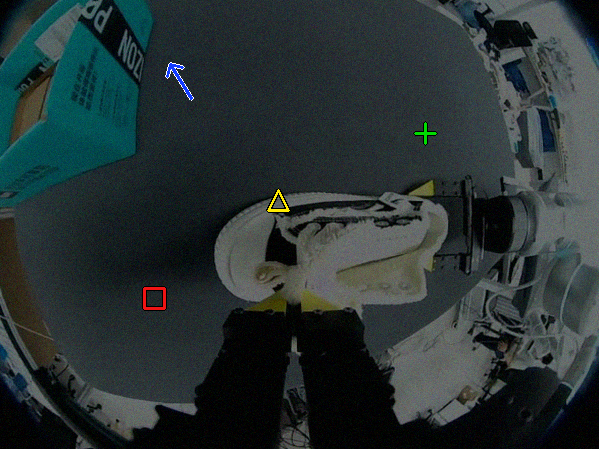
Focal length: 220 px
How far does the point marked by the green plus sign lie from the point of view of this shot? 0.262 m.
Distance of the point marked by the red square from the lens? 0.202 m.
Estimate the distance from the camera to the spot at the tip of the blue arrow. 0.174 m.
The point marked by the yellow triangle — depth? 0.211 m.
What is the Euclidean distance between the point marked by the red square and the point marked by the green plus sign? 0.426 m.
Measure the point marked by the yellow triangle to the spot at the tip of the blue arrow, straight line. 0.221 m.
